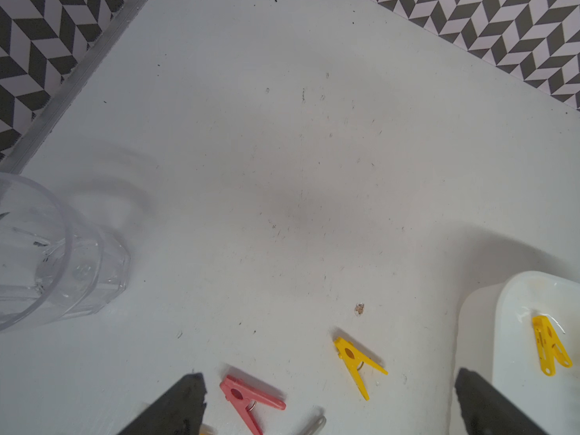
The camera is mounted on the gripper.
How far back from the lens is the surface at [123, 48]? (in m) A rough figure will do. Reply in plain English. In camera coordinates, the surface at [123, 48] has a depth of 0.30 metres.
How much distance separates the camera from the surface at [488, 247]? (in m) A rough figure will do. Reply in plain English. Looking through the camera, the surface at [488, 247] is about 0.30 metres away.
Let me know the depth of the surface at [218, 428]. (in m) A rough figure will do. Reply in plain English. The surface at [218, 428] appears at a camera distance of 0.22 metres.
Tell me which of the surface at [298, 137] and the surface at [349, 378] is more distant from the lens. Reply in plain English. Comparing the surface at [349, 378] and the surface at [298, 137], the more distant object is the surface at [298, 137].
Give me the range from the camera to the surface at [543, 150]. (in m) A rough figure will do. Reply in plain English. Seen from the camera, the surface at [543, 150] lies at a depth of 0.36 metres.
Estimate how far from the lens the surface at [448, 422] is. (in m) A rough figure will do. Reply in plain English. The distance from the camera to the surface at [448, 422] is 0.25 metres.
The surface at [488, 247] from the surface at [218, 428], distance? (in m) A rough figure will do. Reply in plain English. The distance of the surface at [488, 247] from the surface at [218, 428] is about 0.33 metres.
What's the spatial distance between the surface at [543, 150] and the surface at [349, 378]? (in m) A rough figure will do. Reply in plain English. The segment joining the surface at [543, 150] and the surface at [349, 378] has a length of 0.41 metres.
